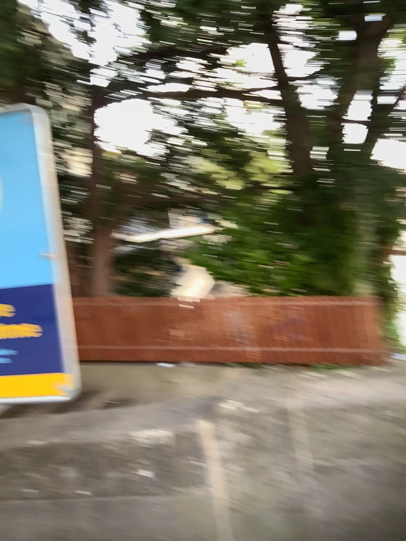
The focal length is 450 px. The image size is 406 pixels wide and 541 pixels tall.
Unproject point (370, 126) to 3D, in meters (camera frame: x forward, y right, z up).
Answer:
(4.39, 1.61, 1.38)

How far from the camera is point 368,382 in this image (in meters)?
2.16

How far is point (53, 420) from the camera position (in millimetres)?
2703

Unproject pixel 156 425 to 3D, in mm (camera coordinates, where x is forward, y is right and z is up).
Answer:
(2369, -248, -817)

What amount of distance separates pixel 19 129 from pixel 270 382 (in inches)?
66.7

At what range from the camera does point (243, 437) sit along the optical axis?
7.24 ft

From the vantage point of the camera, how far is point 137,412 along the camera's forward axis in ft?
8.49

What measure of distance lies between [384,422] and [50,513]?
1.89 metres

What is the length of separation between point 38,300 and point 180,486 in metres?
1.21

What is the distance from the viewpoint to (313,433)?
2100 millimetres

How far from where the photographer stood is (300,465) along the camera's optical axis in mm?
2133

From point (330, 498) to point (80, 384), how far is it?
1267mm

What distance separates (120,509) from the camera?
2.42 meters

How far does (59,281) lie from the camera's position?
6.25 feet

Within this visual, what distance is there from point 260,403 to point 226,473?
397 millimetres

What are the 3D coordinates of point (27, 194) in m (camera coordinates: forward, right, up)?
(1.91, -0.75, 0.32)

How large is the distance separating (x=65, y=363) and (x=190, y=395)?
34.8 inches

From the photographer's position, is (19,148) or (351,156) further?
(351,156)

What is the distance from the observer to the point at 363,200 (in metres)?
3.48
